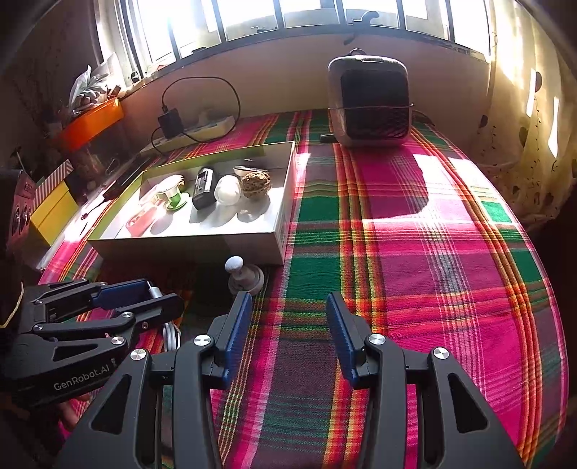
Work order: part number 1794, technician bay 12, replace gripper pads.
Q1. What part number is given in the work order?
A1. Part number 1794

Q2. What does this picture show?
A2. Black robot gripper fingers reach over a table with a colourful plaid cloth, where an open box of small items sits near a window.

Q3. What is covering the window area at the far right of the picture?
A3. It is a pale yellowish curtain with dark spots.

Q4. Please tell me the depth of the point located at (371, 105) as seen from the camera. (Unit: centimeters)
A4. approximately 22.8 centimetres

